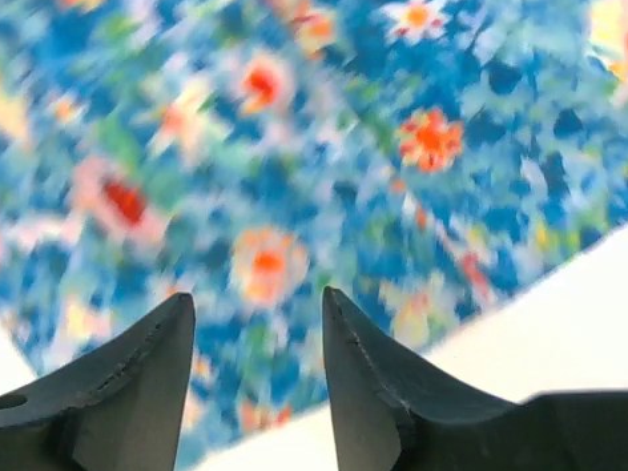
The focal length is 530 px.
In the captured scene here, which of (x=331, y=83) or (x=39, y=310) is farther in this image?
(x=39, y=310)

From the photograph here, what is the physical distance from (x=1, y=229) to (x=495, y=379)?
244 millimetres

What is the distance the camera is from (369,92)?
20.3 cm

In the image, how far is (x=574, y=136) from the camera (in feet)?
0.657

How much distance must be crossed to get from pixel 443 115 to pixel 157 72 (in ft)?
0.376

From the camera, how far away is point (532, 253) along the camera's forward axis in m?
0.217

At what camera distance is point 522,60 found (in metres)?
0.194

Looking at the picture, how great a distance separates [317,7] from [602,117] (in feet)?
0.365

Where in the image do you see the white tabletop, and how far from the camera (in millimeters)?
(606,310), 222 millimeters

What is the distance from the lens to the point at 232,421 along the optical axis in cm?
25.9

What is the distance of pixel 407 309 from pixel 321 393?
0.059 m

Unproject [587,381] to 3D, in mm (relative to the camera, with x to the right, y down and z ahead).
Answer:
(116, 62, 231)

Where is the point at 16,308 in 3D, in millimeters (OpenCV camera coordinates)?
(-153, 38, 260)

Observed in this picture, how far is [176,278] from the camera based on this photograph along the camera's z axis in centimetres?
23.9

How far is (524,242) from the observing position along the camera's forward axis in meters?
0.215

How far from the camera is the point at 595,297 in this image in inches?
8.70
